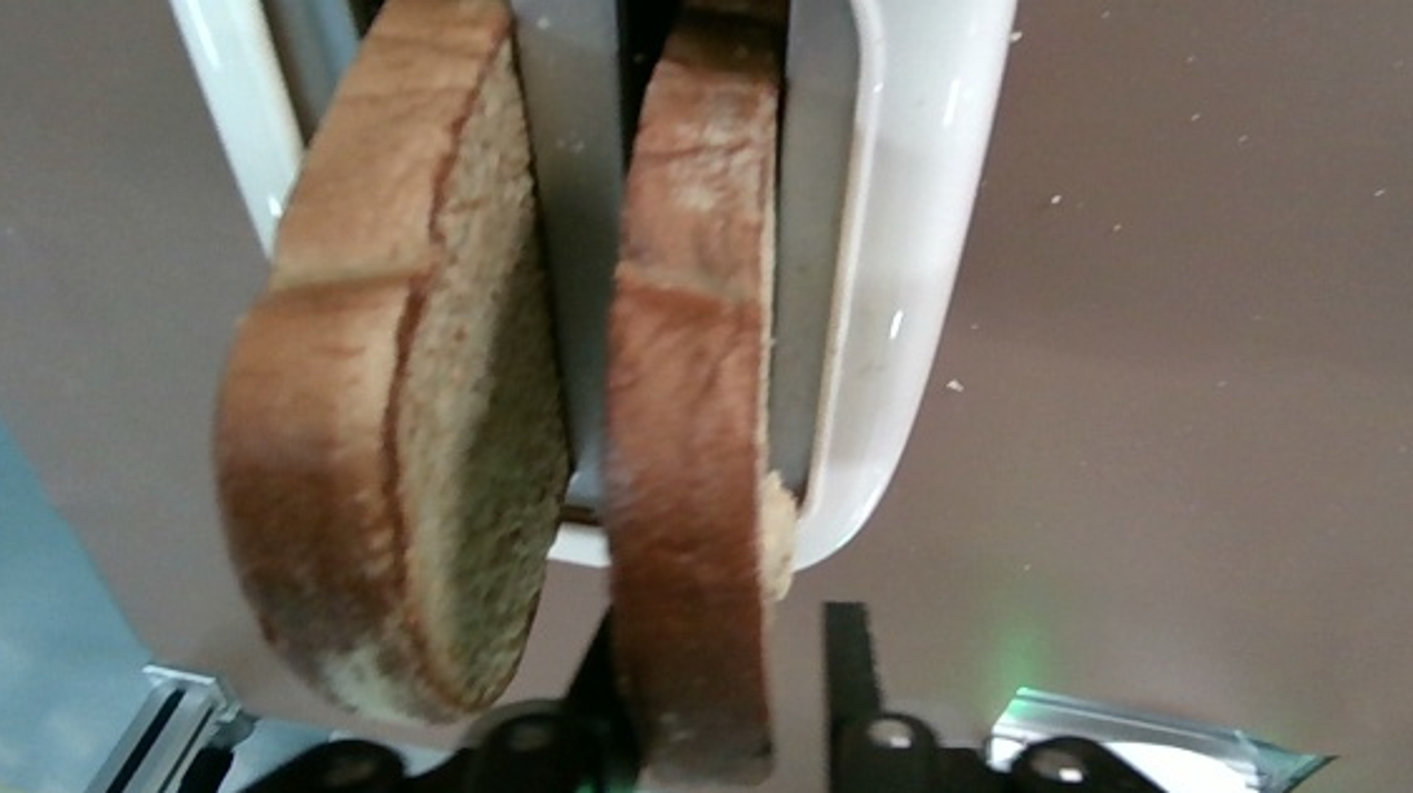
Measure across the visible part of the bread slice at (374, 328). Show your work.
True size ≈ 9.0 cm
Edges: (343, 82), (425, 719)
Size in the image = √((425 − 343)² + (719 − 82)²) = 642 px
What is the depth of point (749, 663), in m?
0.116
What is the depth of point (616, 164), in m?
0.160
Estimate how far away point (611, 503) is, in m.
0.110
